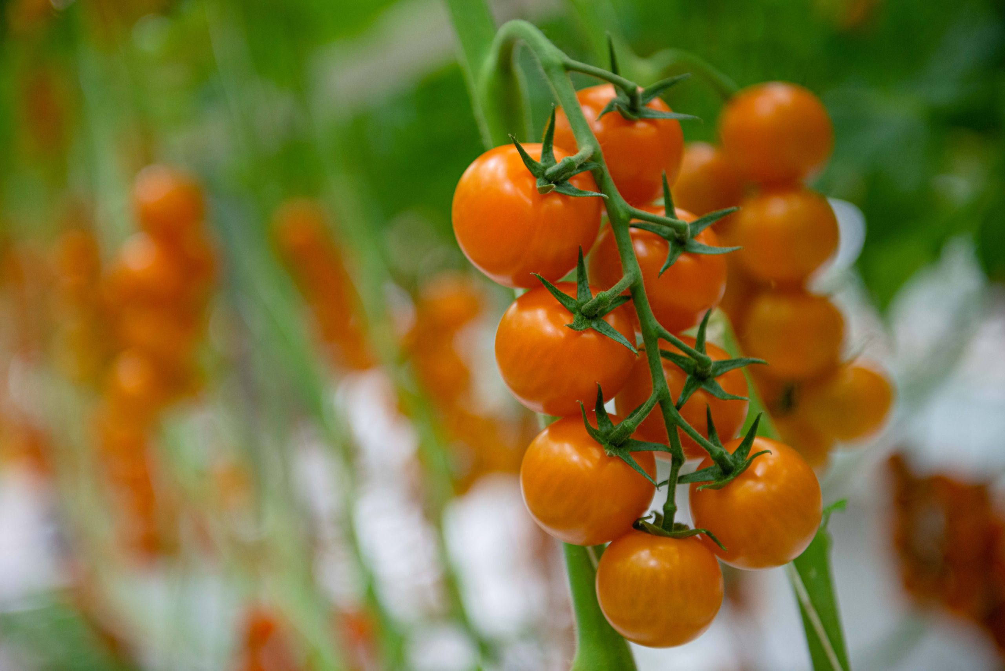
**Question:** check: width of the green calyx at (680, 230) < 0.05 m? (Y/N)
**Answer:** Y

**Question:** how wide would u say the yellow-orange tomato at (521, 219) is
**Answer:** 0.029 m

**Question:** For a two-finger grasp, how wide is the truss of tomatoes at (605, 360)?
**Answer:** 0.069 m

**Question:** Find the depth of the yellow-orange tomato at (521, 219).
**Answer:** 0.193 m

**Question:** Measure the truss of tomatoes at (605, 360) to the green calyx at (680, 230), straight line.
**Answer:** 0.030 m

